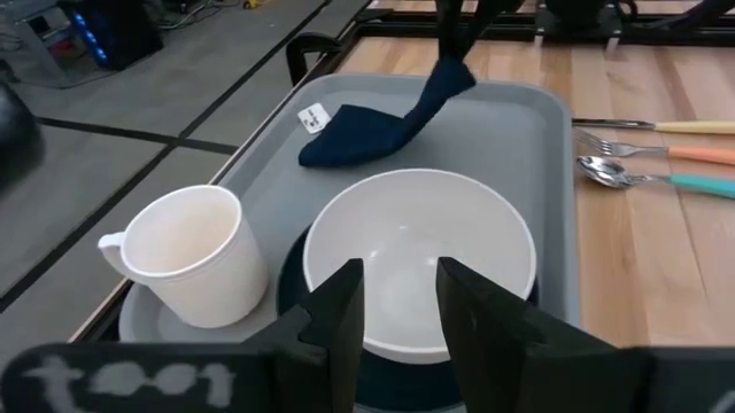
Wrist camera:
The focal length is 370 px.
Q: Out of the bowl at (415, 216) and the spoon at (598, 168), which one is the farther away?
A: spoon
